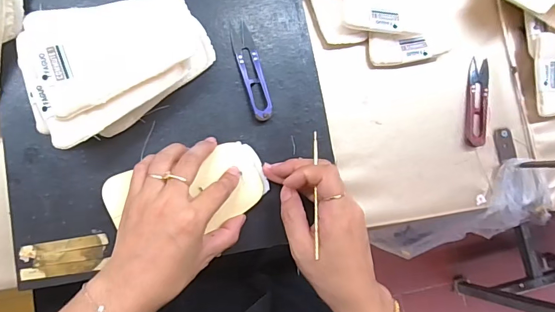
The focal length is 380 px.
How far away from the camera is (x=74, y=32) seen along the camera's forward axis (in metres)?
0.292

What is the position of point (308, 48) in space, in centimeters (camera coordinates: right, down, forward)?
(3.1, -11.0, 39.0)

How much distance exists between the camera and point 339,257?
1.036ft

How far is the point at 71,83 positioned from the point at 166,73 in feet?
0.251

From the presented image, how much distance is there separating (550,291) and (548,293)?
12 mm

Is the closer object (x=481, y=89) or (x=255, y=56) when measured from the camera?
(x=255, y=56)

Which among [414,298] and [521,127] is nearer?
[521,127]

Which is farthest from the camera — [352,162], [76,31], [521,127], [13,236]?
[521,127]

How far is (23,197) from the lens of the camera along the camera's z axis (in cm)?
32.8

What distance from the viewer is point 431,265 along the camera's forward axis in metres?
1.238

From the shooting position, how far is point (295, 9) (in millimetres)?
388

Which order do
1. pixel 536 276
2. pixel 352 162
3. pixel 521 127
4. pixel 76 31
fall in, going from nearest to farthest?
pixel 76 31
pixel 352 162
pixel 521 127
pixel 536 276

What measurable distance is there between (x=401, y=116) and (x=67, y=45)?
33.8 cm

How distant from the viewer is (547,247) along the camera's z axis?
130.1 cm

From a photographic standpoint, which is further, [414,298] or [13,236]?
[414,298]

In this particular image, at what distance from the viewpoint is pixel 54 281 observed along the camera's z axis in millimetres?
338

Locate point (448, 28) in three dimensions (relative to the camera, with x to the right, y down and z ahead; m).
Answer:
(0.190, -0.144, 0.447)

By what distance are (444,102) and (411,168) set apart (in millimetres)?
83

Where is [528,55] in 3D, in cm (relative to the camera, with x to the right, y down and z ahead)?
(28.0, -11.4, 46.1)

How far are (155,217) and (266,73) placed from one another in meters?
0.178

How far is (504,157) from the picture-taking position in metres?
0.459

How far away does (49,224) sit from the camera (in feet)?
1.092

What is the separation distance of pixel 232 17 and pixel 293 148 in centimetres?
14.5
